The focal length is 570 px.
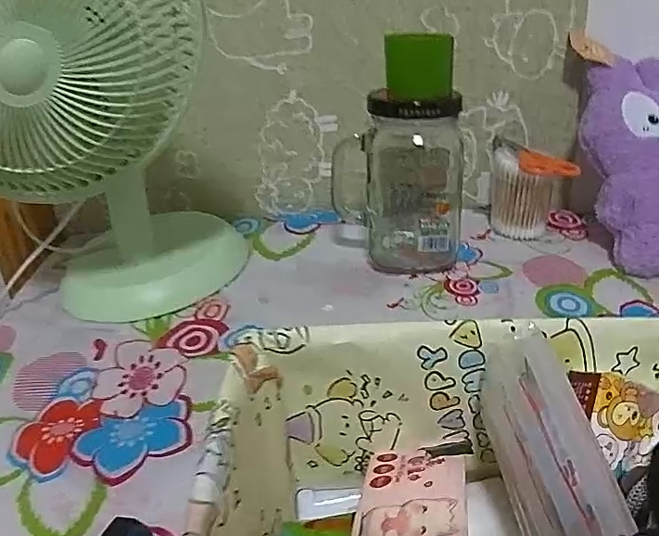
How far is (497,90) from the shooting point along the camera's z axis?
52.0 centimetres

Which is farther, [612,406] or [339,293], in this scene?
[339,293]

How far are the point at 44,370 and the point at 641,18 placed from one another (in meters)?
0.612

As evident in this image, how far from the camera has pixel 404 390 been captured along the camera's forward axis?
8.69 inches

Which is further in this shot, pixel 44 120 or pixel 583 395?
pixel 44 120

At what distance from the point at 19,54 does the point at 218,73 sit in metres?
0.255

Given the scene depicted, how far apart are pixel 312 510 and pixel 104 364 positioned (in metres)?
0.204

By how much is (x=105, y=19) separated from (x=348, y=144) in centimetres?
28.6

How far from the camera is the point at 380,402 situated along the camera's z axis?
223 millimetres

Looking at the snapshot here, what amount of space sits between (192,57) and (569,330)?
0.266m

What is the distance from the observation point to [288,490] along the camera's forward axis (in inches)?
9.13

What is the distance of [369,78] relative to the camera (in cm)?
52.0

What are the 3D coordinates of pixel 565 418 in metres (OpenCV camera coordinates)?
(0.082, 0.051, 0.181)

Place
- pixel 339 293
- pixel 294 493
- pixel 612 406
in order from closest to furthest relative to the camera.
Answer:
pixel 612 406 → pixel 294 493 → pixel 339 293

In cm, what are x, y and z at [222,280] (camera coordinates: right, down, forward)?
(-8.6, 0.9, 45.5)

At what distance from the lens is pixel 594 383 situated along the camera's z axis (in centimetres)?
19.3

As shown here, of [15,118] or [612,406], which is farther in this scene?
[15,118]

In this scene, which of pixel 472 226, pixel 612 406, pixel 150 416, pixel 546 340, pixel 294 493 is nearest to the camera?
pixel 612 406

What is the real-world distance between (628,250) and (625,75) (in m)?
0.172

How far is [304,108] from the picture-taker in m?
0.534

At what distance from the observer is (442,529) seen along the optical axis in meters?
0.165

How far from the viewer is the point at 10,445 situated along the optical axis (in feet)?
0.996

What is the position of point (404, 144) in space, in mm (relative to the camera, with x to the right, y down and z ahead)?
(53, -90, 405)
